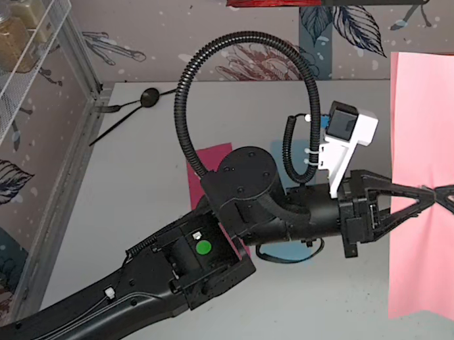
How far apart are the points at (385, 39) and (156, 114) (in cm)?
60.1
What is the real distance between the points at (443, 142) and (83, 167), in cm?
87.6
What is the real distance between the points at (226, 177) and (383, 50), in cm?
87.2
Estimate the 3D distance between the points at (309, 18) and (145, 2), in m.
0.39
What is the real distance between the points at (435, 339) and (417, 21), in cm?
71.0
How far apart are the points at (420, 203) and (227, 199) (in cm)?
20.9
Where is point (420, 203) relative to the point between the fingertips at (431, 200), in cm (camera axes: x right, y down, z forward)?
-1.2, 0.3, -0.1
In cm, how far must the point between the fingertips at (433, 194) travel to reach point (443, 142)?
6.4
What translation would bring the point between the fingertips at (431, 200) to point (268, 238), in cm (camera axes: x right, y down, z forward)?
-17.4, 3.8, -1.0
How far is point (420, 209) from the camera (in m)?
0.51
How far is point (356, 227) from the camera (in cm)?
46.3
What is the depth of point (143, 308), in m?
0.44
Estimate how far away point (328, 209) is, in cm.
48.9
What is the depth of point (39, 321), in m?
0.43
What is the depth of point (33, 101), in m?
1.01
